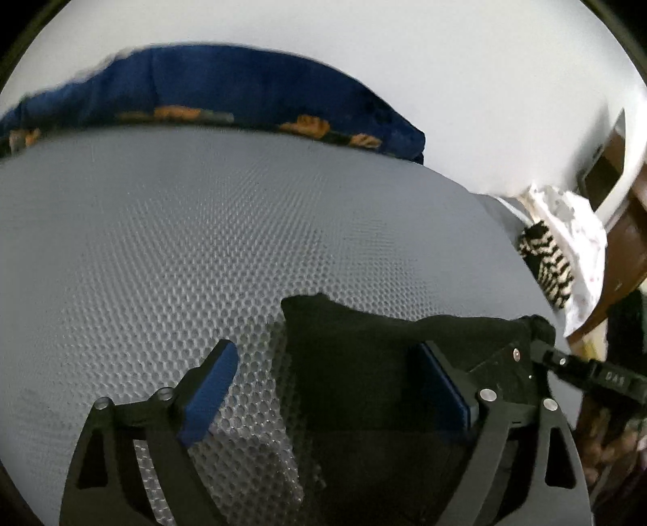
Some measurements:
Distance of the spot at pixel 397,82 from the lens (cm)? Answer in JSON. Answer: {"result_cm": 36}
Not the pixel distance, the real one: how far is the blue blanket seen at 227,88 from the gray mat seen at 201,242 (cm)? Answer in JSON. Answer: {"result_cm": 22}
In terms of distance from the camera, does the blue blanket seen at 227,88 exceed the black pants seen at 364,364? Answer in JSON. Answer: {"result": true}
Compare the depth of the gray mat seen at 201,242 and the spot at pixel 426,251. Which is farther? Answer in JSON. Answer: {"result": "spot at pixel 426,251"}
What is the depth separation between the spot at pixel 210,399 and the spot at pixel 151,298, the farther of the two (cm)? Answer in JSON. Answer: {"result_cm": 4}
quick q: the spot at pixel 328,436 under 5 centimetres from the cam? Answer in JSON. Answer: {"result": false}
